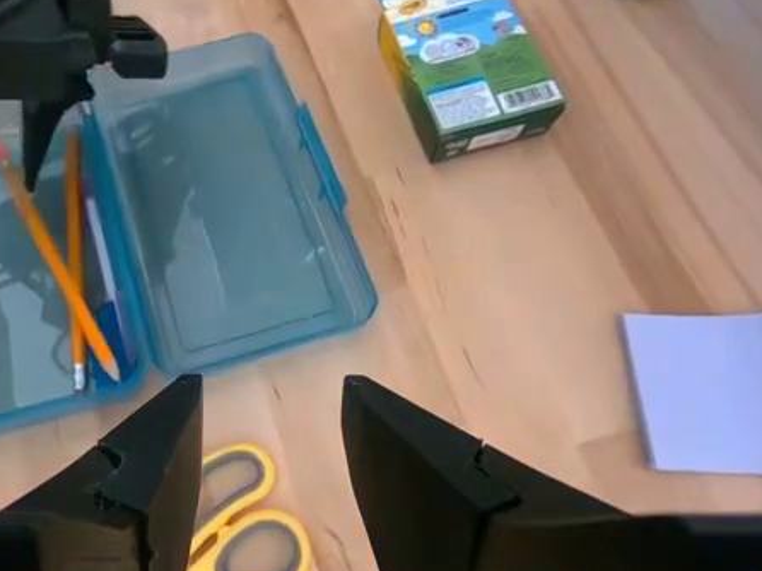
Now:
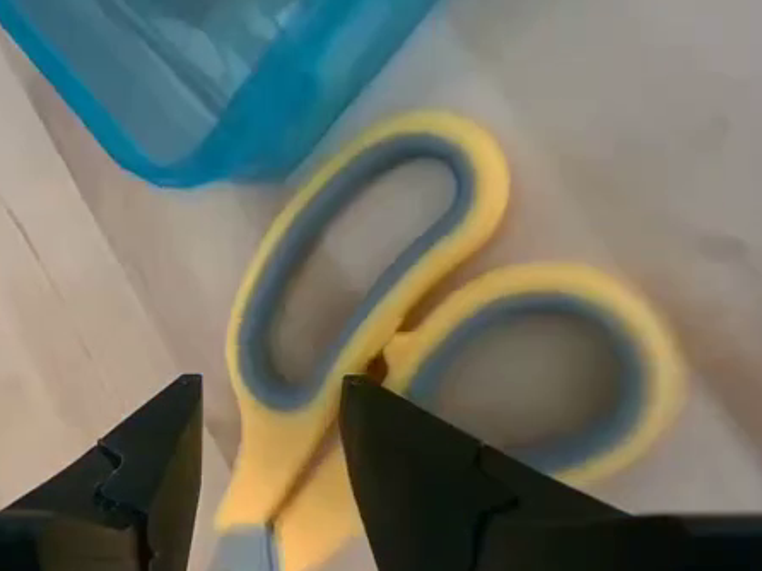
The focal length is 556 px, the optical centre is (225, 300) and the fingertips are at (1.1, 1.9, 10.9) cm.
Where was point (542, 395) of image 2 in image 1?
[268, 561]
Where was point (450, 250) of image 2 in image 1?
[251, 496]
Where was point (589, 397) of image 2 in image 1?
[283, 565]
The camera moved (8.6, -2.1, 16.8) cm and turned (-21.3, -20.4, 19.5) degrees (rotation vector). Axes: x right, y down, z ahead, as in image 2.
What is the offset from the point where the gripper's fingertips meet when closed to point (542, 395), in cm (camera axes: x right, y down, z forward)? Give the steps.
Same point in image 1: (268, 561)
Lens distortion: small
With the camera's turn undone = (268, 561) rotated by (21.3, 20.4, -19.5) degrees = (521, 291)
Shift in y = 291 - 395 = -104 px
Pixels from centre = 291 - 300 = -9 px
Depth = (focal length × move down - pixels from centre × move ahead) / shift = (556 × (-2.1) - (-9) × 16.8) / (-104) = (-1167.6 - (-151.2)) / (-104) = -1016.4 / (-104) = 9.8 cm
Right of the camera = (x - centre x) × depth / focal length = (542 - 225) × 9.8 / 556 = 5.6 cm
Down from the camera = (y - centre y) × depth / focal length = (395 - 300) × 9.8 / 556 = 1.7 cm
From the fingertips = (right, down, depth) - fingertips = (5.6, 1.7, 9.8) - (1.1, 1.9, 10.9) = (4.5, -0.2, -1.1) cm
Would the fingertips close on that exact spot? maybe
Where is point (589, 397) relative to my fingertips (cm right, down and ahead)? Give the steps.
Same point in image 1: (283, 565)
Lens distortion: small
With the camera's turn undone = (283, 565) rotated by (21.3, 20.4, -19.5) degrees = (539, 291)
Shift in y = 291 - 397 = -106 px
Pixels from centre = 291 - 300 = -9 px
Depth = (focal length × move down - pixels from centre × move ahead) / shift = (556 × (-2.1) - (-9) × 16.8) / (-106) = (-1167.6 - (-151.2)) / (-106) = -1016.4 / (-106) = 9.6 cm
Right of the camera = (x - centre x) × depth / focal length = (589 - 225) × 9.6 / 556 = 6.3 cm
Down from the camera = (y - centre y) × depth / focal length = (397 - 300) × 9.6 / 556 = 1.7 cm
From the fingertips = (right, down, depth) - fingertips = (6.3, 1.7, 9.6) - (1.1, 1.9, 10.9) = (5.2, -0.2, -1.3) cm
Would the fingertips close on that exact spot? no
